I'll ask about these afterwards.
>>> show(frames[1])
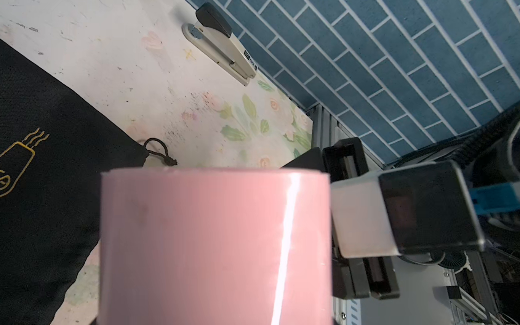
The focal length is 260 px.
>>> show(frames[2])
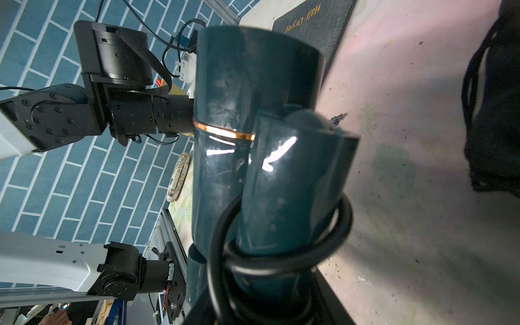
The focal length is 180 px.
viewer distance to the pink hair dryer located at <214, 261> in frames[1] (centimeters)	5.6
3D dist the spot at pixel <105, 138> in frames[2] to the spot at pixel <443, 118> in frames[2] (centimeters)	75.6
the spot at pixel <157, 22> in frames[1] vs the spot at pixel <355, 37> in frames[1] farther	spot at pixel <355, 37> in frames[1]
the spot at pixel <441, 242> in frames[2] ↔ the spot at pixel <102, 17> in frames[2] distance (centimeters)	81.6
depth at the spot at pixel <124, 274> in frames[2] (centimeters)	35.1
